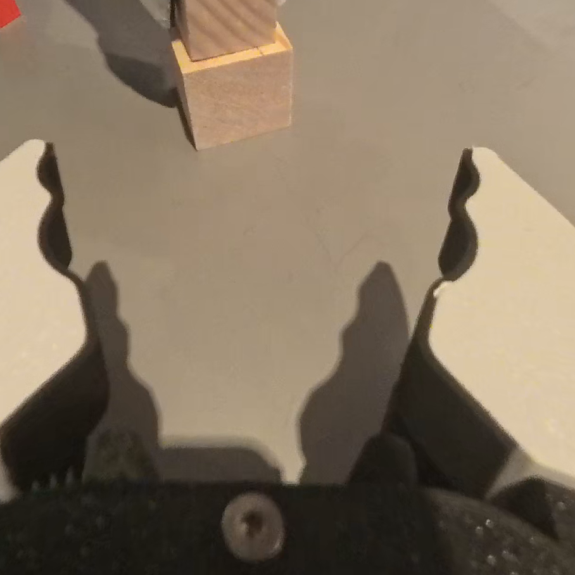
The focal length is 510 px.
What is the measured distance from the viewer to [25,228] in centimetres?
8.8

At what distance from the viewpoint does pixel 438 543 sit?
56mm

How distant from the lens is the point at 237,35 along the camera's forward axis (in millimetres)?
198

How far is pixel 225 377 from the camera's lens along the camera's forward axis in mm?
198

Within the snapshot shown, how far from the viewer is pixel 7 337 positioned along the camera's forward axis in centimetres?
7.3

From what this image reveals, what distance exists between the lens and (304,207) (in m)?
0.232

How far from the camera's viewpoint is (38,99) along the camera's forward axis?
0.852ft

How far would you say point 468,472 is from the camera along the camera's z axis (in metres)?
0.075
